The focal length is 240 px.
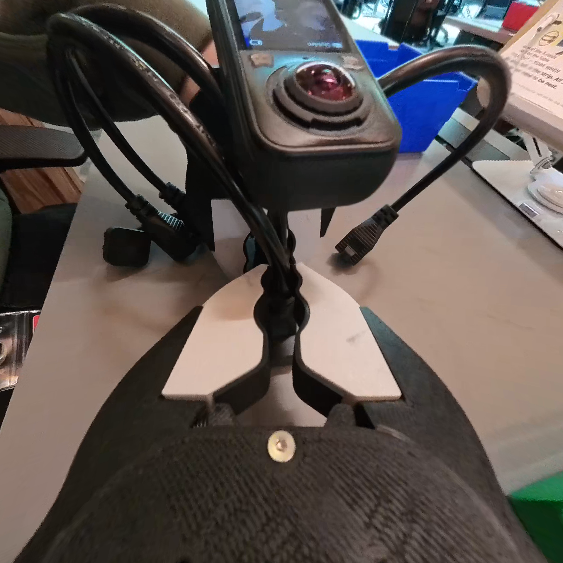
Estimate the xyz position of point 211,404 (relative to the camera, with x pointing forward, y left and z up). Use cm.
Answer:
(6.2, 1.8, -3.2)

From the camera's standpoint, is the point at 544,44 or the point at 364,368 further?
the point at 544,44

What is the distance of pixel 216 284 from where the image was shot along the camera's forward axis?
0.224 m

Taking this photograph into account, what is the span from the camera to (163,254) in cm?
23.8

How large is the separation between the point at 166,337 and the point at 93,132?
616 mm

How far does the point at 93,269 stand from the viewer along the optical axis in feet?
0.725

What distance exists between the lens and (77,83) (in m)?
0.117

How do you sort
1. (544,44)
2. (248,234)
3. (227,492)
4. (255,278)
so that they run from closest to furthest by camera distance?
(227,492) → (255,278) → (248,234) → (544,44)

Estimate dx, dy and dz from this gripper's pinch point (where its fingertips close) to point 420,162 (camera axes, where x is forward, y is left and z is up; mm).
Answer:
(257, -236, 194)

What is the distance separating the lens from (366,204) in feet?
1.048

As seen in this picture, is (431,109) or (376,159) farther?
(431,109)

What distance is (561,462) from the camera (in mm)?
165

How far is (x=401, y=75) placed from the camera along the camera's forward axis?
0.297 feet

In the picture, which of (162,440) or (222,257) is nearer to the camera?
(162,440)

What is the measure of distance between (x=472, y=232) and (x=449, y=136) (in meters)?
0.297

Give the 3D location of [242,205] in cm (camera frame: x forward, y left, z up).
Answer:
(8.7, 1.5, 2.8)

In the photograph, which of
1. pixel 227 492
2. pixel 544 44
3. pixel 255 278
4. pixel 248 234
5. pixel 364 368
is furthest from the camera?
pixel 544 44

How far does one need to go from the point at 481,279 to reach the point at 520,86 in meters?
0.251

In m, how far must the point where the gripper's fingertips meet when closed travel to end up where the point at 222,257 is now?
0.057

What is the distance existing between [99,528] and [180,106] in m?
0.097

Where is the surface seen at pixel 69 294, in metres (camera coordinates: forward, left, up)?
(0.204, 0.183, -0.012)

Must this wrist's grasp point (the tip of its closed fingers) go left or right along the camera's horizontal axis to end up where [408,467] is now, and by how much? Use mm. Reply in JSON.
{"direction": "right", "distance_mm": 25}

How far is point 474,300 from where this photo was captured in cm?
24.2

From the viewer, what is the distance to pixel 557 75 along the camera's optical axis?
0.888 ft

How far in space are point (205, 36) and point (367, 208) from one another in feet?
0.791

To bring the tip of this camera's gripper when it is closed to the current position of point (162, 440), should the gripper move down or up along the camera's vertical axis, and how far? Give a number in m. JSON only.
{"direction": "down", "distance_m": 0.044}

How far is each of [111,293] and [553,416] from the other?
0.373 m
